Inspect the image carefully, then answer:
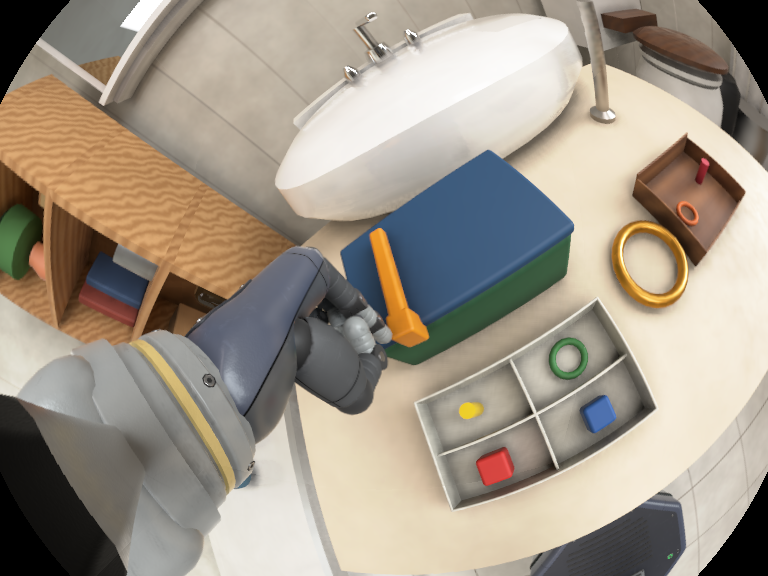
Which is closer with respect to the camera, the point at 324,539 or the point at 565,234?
the point at 565,234

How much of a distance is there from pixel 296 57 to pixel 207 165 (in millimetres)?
534

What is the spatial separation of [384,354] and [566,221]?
0.180 m

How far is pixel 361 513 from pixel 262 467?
0.680 meters

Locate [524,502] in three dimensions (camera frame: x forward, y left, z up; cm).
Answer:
(16.9, -14.4, -22.0)

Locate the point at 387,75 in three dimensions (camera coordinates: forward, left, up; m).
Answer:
(0.357, -0.006, 0.389)

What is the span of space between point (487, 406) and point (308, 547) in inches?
30.41

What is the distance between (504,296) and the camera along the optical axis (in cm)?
22.2

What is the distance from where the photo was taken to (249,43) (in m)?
0.481

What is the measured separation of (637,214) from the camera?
0.667ft

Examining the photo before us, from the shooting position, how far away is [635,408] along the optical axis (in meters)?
0.142

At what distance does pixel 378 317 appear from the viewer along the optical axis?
185 millimetres

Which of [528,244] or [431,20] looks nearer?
[528,244]

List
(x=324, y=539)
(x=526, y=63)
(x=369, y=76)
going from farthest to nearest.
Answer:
(x=324, y=539), (x=369, y=76), (x=526, y=63)

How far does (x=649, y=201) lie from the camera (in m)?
0.182

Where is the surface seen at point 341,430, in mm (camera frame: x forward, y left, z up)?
(324, 61, -203)

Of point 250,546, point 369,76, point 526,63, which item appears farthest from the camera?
point 250,546

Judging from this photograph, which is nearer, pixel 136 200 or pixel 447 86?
pixel 447 86

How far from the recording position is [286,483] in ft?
1.990

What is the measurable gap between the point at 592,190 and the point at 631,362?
233 millimetres

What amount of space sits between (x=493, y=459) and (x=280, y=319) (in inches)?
8.81

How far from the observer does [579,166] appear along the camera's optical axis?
272 mm

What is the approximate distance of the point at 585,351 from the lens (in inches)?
7.60
